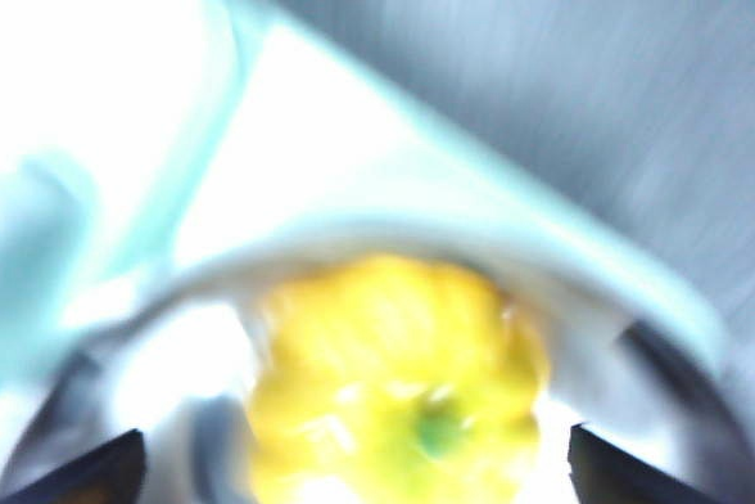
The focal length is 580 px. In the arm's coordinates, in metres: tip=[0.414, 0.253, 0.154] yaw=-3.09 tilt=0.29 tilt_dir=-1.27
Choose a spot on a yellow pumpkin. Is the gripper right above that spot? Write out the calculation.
Yellow pumpkin: pixel (397, 417)
Where the gripper would land: (364, 422)
Error right in the image ≈ 0.007 m
Error up in the image ≈ 0.002 m
Image right, in the arm's axes = (cos(yaw), sin(yaw)) = (cos(-3.09), sin(-3.09)) = (-0.999, -0.052)
Image up, in the arm's axes = (-sin(yaw), cos(yaw)) = (0.052, -0.999)
Move = error right × image right + error up × image up = 0.007 × (-0.999, -0.052) + 0.002 × (0.052, -0.999) = (-0.007, -0.002) m
Goal = tip + move = (0.414, 0.253) + (-0.007, -0.002) = (0.407, 0.251) m
Length of the move = √((-0.007)² + (-0.002)²) = 0.007 m
Lined up (within 0.02 m)? 0.007 < 0.02, so yes
